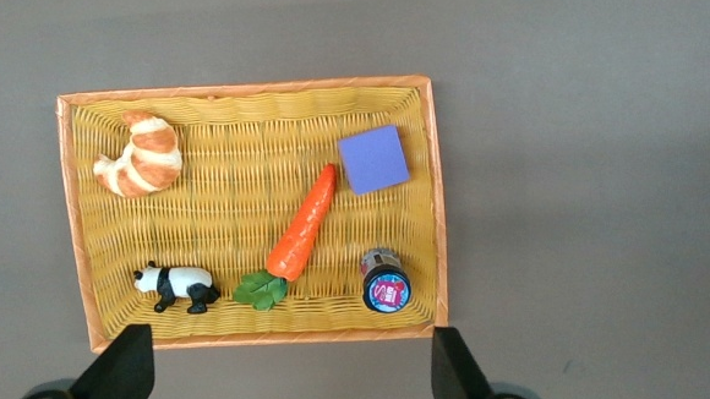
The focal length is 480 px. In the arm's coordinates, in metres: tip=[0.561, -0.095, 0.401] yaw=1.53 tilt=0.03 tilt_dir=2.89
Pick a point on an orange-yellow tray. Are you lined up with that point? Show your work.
Orange-yellow tray: pixel (429, 182)
Going straight down, the gripper lands at: (311, 211)
Offset right in the picture ~ 0.127 m
Offset up in the picture ~ 0.031 m
Picture right, in the arm's axes = (cos(yaw), sin(yaw)) = (cos(1.53), sin(1.53)) = (0.041, 0.999)
Picture up, in the arm's axes = (-sin(yaw), cos(yaw)) = (-0.999, 0.041)
Move = offset right * picture right + offset up * picture up = 0.127 * (0.041, 0.999) + 0.031 * (-0.999, 0.041) = (-0.026, 0.128) m
Target = tip + move = (0.561, -0.095) + (-0.026, 0.128) = (0.535, 0.033) m
Distance to move = sqrt((-0.026)**2 + 0.128**2) = 0.131 m
Lined up (within 0.02 m)? 0.131 >= 0.02, so no
